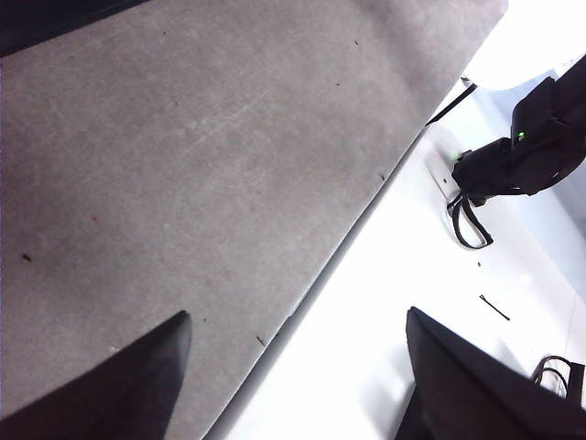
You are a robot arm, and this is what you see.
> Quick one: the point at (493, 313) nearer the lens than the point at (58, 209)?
No
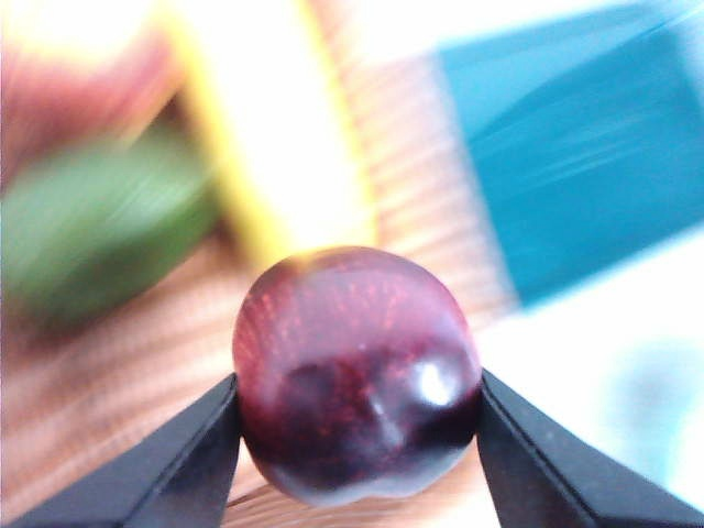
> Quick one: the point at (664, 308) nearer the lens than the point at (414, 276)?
No
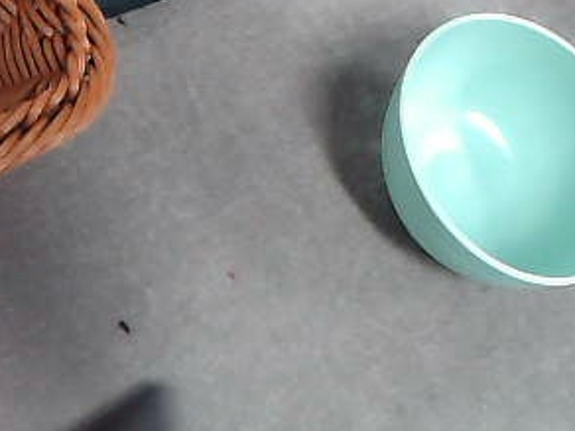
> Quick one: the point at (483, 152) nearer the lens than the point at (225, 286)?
No
